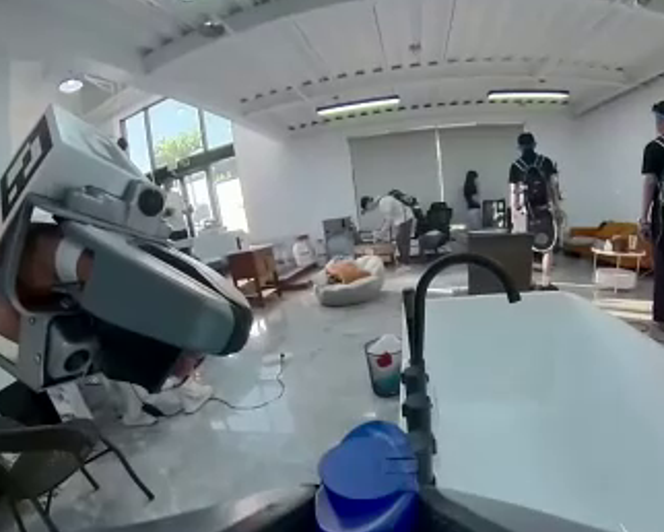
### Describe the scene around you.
You are in a bright, open room with white walls and a shiny pale floor, next to a white tub with a dark, curved faucet. Several people are standing or bending over farther back, among pieces of furniture such as a cushioned round seat and an orange sofa. Tall windows on the left let in daylight, and a gripper-like device is held up close on that side.

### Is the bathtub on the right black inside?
No, it's white.

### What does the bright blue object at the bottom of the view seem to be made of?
It seems to be made of plastic.

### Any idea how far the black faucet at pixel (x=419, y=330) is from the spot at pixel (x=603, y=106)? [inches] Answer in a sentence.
The estimated distance from the spot at pixel (x=603, y=106) to the black faucet at pixel (x=419, y=330) is 242.6 in.

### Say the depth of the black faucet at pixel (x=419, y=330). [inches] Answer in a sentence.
The black faucet at pixel (x=419, y=330) has a depth from the camera of 24.8 in.

